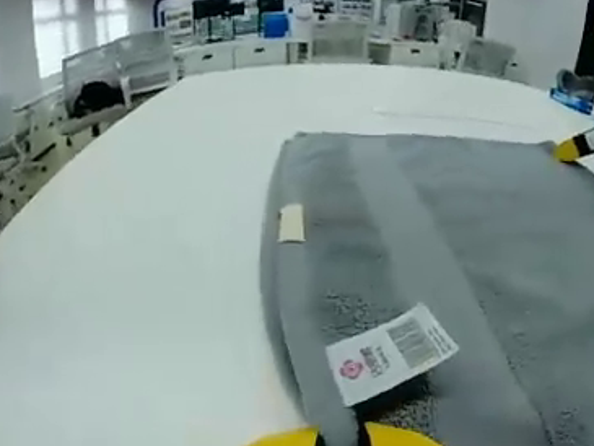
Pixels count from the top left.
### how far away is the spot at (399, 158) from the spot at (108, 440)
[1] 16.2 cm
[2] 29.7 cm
[2]

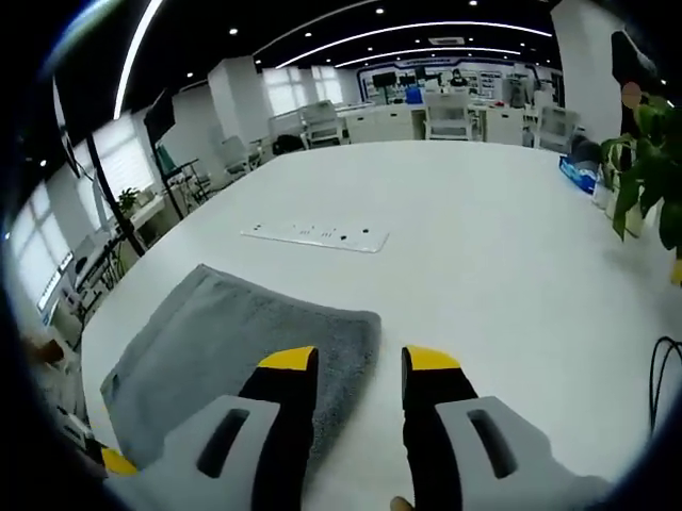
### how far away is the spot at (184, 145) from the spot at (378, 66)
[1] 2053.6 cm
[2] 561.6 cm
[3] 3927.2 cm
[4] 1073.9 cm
[2]

